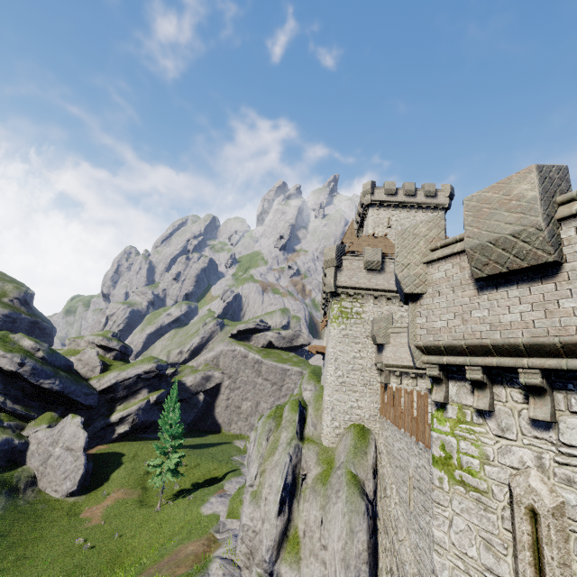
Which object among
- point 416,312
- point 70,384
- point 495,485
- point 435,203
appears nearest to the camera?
point 495,485

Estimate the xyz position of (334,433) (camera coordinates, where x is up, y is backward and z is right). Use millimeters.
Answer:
(-10611, -21156, 3339)

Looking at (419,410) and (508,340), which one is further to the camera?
(419,410)

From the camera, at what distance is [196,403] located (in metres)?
59.0

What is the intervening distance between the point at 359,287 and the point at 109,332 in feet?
179

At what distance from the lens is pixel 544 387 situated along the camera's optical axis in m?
4.92

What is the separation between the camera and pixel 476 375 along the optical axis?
5875mm

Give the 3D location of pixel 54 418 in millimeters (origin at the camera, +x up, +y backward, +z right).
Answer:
(-18260, -40438, -32792)

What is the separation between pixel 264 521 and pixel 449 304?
17.1m

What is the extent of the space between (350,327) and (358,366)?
9.94 ft

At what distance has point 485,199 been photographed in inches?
229

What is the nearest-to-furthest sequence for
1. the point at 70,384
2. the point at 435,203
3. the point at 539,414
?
the point at 539,414, the point at 435,203, the point at 70,384

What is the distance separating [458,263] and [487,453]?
395 cm

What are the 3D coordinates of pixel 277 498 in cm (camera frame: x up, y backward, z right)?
(-1251, -1722, -67)

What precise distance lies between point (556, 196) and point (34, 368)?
54.1m

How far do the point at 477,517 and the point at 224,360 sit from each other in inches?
2433

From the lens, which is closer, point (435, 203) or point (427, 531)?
point (427, 531)

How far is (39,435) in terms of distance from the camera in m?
37.7

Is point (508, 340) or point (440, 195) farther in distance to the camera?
point (440, 195)

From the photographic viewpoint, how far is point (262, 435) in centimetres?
2145

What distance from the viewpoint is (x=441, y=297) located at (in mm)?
6867

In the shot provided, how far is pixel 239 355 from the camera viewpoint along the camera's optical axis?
62.6 metres

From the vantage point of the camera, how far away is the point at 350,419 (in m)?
21.3
